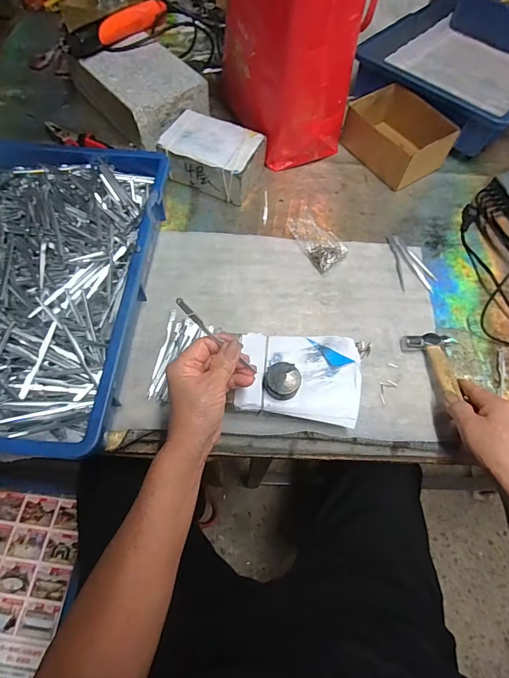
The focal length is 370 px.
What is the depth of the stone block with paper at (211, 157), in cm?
60.4
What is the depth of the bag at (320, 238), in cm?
55.4
